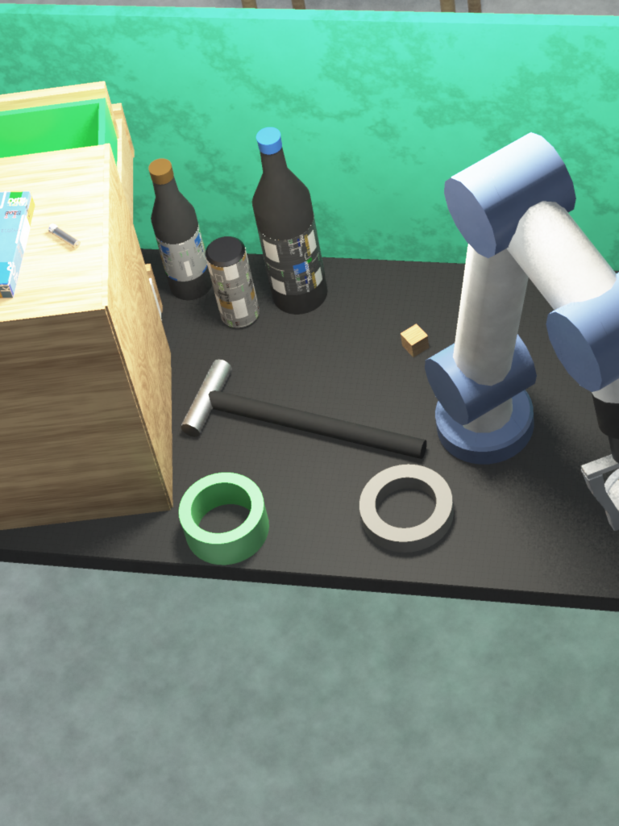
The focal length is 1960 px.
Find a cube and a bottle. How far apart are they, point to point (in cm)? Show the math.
Cube: pixel (414, 340), depth ≈ 256.8 cm
Bottle: pixel (178, 235), depth ≈ 259.1 cm
Difference in the image plane ≈ 34.0 cm
Depth difference = 259.1 − 256.8 = 2.3 cm
Distance = √(difference in the image plane² + depth difference²) = √(34.0² + 2.3²) = 34.1 cm
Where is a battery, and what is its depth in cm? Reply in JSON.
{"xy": [64, 235], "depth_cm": 223.2}
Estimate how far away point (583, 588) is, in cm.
234.1
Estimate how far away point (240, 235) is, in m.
3.05
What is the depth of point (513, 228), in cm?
201.3
